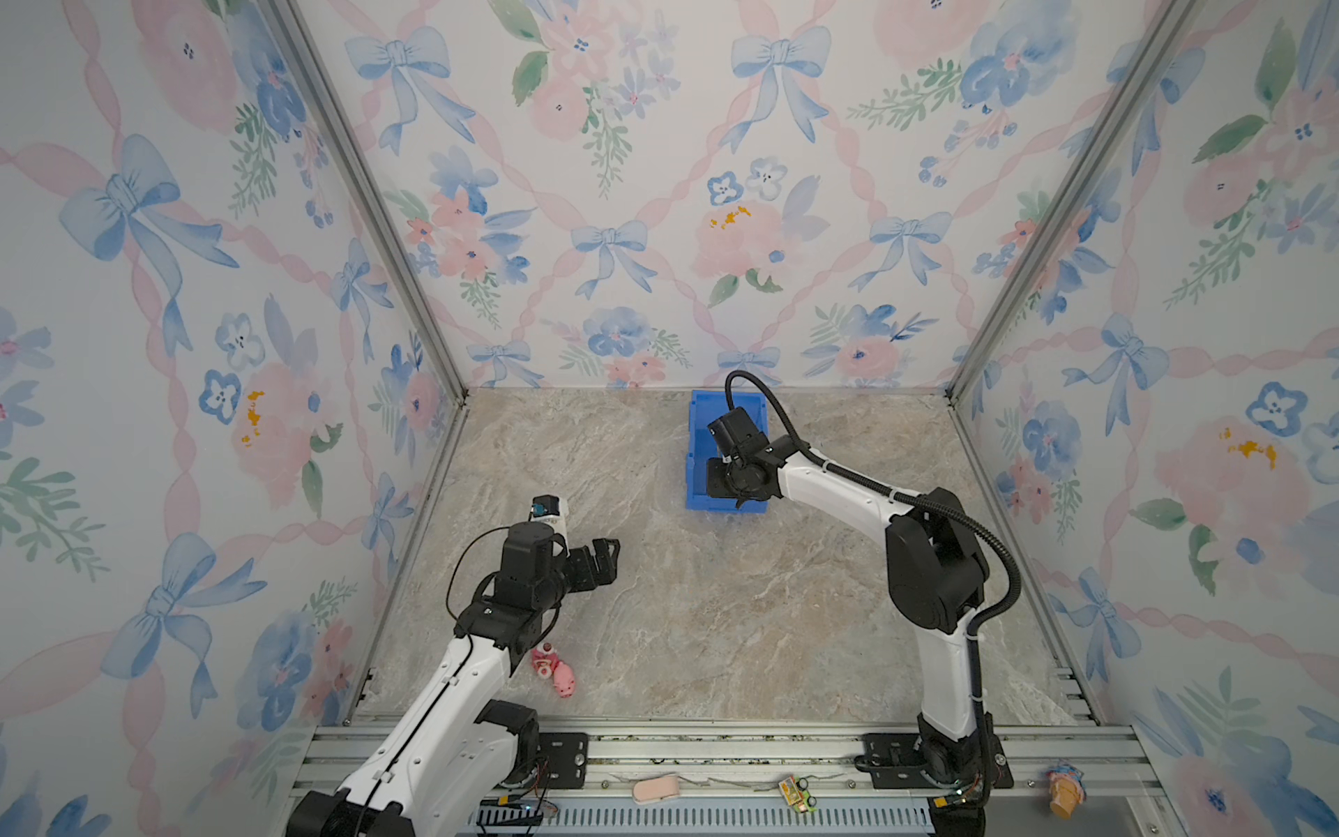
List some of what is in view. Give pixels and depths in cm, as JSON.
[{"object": "pink eraser block", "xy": [651, 789], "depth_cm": 71.4}, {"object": "white blue bottle", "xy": [547, 508], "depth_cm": 74.3}, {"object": "green yellow small toy", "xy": [795, 791], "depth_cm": 71.1}, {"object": "pink toy shoe", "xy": [544, 660], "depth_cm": 80.6}, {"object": "aluminium base rail frame", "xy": [651, 778], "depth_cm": 73.6}, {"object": "orange blue toy figure", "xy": [1068, 785], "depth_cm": 71.1}]
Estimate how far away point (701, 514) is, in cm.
101.8
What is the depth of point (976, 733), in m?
0.64
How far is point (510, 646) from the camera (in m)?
0.57
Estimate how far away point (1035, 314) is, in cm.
99.4
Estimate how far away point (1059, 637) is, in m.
0.92
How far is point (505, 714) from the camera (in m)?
0.67
